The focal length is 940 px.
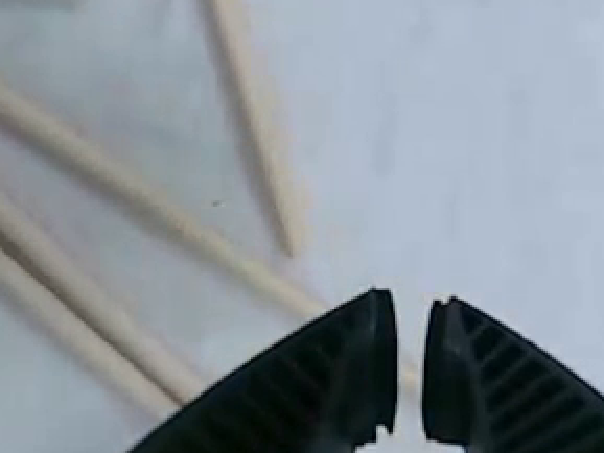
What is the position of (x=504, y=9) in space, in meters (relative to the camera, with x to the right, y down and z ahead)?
(0.042, -0.046, 0.193)

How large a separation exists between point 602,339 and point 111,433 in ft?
0.333

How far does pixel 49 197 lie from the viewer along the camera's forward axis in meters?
0.200

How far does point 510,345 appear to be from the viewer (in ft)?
0.396

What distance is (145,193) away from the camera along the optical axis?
0.198 meters

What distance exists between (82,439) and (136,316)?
27 mm

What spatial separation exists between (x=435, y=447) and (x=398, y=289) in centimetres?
3.3

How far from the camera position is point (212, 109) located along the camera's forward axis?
0.648 feet

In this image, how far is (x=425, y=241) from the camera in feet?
0.634

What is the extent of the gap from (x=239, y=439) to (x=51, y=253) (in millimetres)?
103

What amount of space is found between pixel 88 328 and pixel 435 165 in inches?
3.04

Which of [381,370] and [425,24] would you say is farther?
[425,24]

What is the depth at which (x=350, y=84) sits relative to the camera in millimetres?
195

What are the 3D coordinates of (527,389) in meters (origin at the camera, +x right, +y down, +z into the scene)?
(0.027, 0.020, 0.111)

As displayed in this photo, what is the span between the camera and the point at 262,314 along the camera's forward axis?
0.196m

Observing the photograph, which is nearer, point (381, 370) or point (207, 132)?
point (381, 370)

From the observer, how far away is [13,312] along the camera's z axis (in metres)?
0.200

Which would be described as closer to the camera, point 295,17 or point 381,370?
point 381,370

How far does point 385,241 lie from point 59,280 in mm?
65

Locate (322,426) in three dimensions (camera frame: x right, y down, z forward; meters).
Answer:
(0.002, 0.023, 0.109)

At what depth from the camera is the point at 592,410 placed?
106 millimetres
